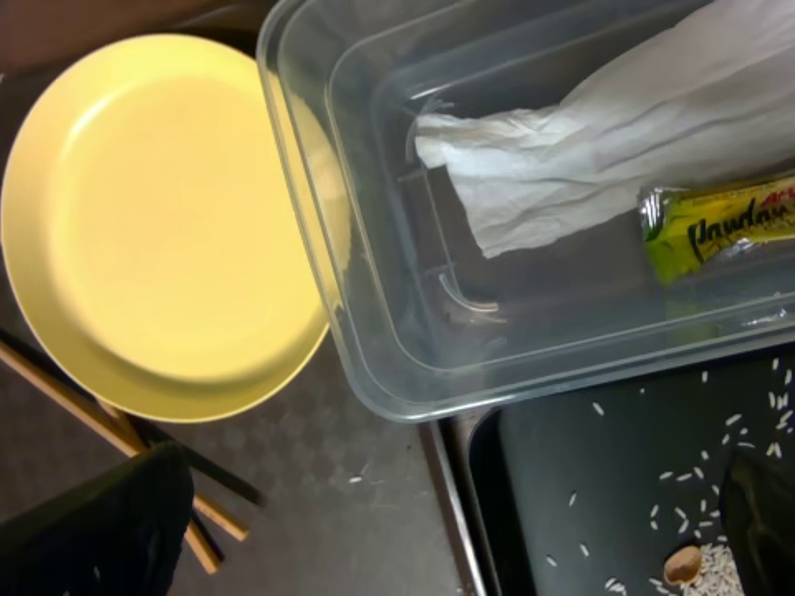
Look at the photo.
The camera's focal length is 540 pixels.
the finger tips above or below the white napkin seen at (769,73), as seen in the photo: below
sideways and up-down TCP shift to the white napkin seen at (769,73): right: 126 millimetres, then up: 64 millimetres
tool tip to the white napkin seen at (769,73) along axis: 158 millimetres
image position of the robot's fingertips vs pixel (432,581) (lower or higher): higher
